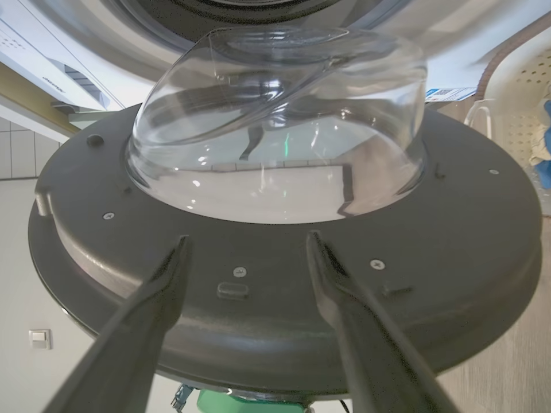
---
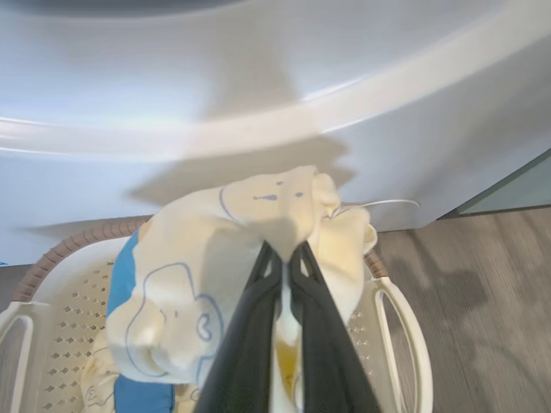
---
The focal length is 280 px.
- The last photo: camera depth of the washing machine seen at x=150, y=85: 14 centimeters.
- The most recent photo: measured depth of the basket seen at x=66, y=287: 24 centimeters.
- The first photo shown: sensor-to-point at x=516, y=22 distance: 31 centimeters.
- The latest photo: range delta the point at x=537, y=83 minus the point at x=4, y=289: -23 centimeters.
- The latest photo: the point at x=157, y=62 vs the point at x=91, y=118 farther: The point at x=91, y=118.
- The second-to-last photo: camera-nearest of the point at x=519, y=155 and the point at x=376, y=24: The point at x=376, y=24.
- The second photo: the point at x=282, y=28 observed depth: 12 centimeters.
